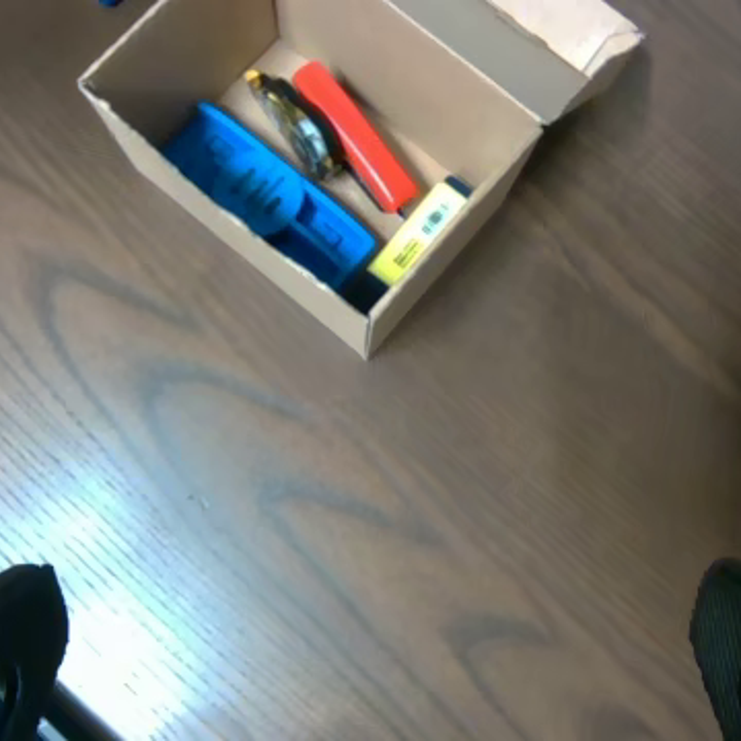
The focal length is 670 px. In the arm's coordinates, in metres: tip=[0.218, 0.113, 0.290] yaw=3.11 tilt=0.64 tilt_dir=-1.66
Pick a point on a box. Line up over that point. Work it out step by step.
Box: pixel (340, 165)
Going straight down, the gripper lands at: (352, 533)
Error right in the picture ≈ -0.011 m
Error up in the picture ≈ 0.221 m
Picture right, in the arm's axes = (cos(yaw), sin(yaw)) = (cos(3.11), sin(3.11)) = (-1.000, 0.032)
Picture up, in the arm's axes = (-sin(yaw), cos(yaw)) = (-0.032, -1.000)
Move = error right · picture right + error up · picture up = -0.011 · (-1.000, 0.032) + 0.221 · (-0.032, -1.000) = (0.004, -0.221) m
Target = tip + move = (0.218, 0.113) + (0.004, -0.221) = (0.222, -0.108) m
Length of the move = √(0.004² + (-0.221)²) = 0.221 m
Lined up before the move (within 0.02 m)? 0.221 ≥ 0.02, so no
